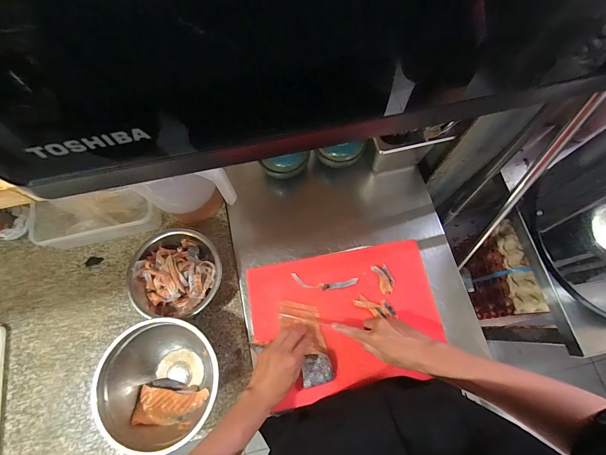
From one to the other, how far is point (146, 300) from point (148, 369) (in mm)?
135

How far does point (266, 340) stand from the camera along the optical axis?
2.084 feet

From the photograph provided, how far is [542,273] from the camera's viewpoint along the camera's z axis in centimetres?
71.1

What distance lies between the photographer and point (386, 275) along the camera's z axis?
66.1 cm

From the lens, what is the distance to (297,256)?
0.707m

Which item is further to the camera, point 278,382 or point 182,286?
point 182,286

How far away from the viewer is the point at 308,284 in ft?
2.168

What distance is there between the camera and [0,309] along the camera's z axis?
0.685 meters

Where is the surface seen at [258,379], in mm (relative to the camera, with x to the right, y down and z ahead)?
(-77, 264, 542)

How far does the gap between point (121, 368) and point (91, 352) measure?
13.1 centimetres

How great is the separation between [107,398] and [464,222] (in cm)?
141.3

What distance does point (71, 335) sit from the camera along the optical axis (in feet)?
2.200

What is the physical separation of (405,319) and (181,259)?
1.577 feet

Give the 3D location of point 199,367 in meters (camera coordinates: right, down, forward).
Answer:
(-0.212, 0.287, 0.638)

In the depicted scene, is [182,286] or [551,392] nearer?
[551,392]

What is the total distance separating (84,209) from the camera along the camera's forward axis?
69.6 centimetres

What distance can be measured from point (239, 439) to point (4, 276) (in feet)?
2.152

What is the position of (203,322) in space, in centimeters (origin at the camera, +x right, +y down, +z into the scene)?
(-21.3, 20.5, 67.1)

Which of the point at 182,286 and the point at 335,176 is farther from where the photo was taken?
the point at 335,176

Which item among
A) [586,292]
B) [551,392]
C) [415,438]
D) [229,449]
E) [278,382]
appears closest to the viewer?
[415,438]

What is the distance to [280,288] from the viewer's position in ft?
2.151

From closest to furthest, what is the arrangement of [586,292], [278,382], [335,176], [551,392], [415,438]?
[415,438], [551,392], [278,382], [586,292], [335,176]

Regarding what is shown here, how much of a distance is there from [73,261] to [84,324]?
0.493 feet
